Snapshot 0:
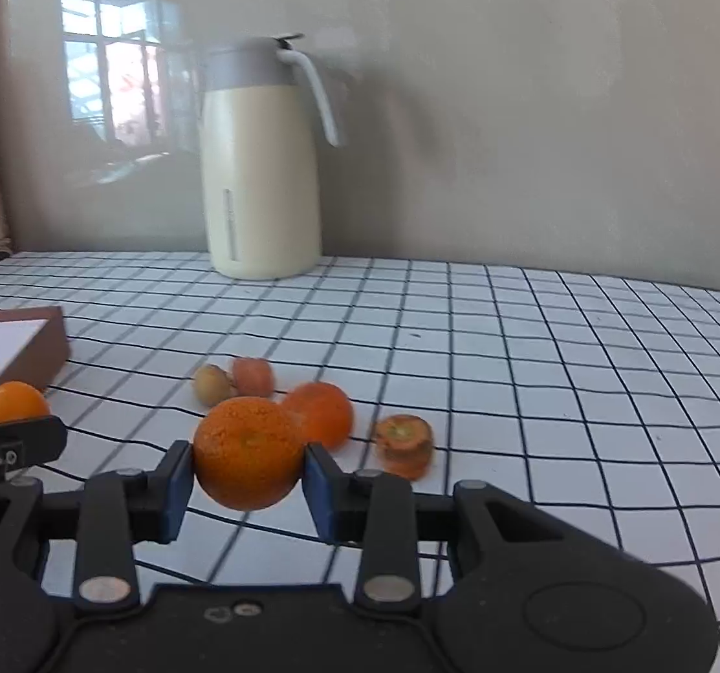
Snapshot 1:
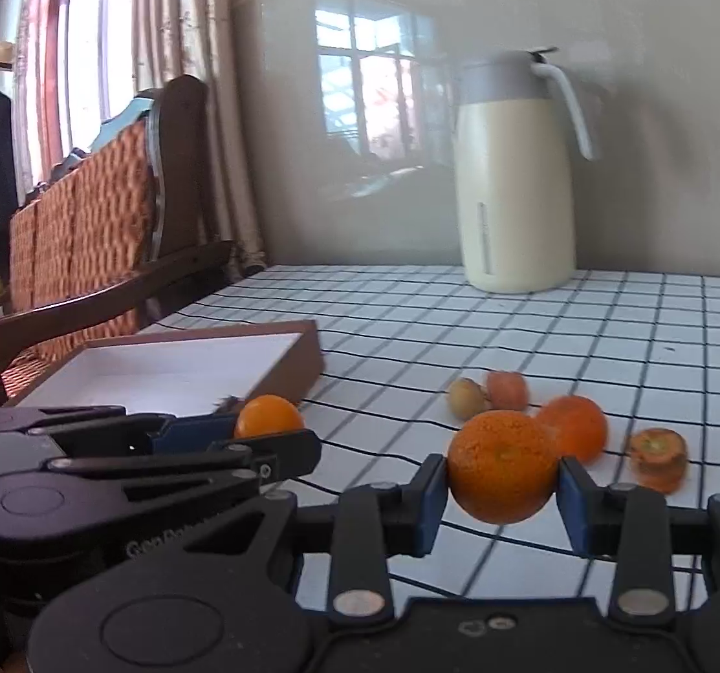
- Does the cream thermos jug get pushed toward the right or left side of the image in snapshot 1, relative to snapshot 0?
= right
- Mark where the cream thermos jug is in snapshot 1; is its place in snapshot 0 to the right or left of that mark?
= left
